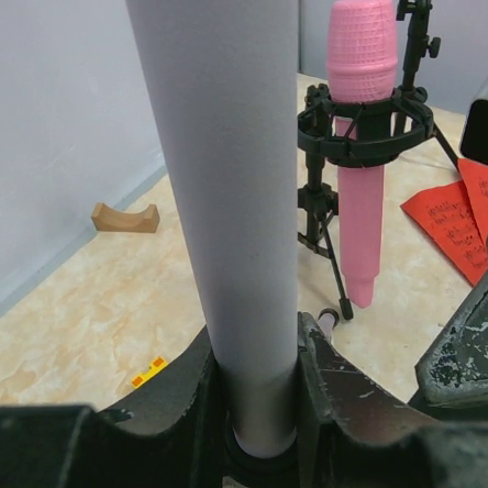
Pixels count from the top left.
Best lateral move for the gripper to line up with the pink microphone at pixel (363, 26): right.
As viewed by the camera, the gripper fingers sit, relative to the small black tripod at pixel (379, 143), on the left.
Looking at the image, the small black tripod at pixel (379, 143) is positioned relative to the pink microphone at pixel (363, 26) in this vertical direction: down.
